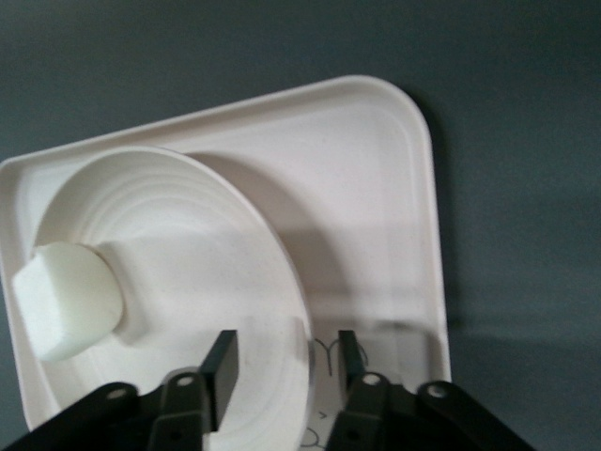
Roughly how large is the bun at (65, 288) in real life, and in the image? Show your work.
Actual size ≈ 6.1 cm
Opposite edges: (50, 243), (85, 348)
Size in pixels = sqrt((85 - 50)^2 + (348 - 243)^2) = 111 px
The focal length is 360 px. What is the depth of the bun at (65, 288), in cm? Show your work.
Distance from the camera = focal length * actual size / size in pixels = 360 * 6.1 / 111 = 19.8 cm
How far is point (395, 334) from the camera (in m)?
0.165
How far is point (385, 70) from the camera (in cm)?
16.0
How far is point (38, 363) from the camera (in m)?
0.270
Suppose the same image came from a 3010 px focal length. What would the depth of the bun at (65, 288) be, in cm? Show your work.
Distance from the camera = focal length * actual size / size in pixels = 3010 * 6.1 / 111 = 165.4 cm
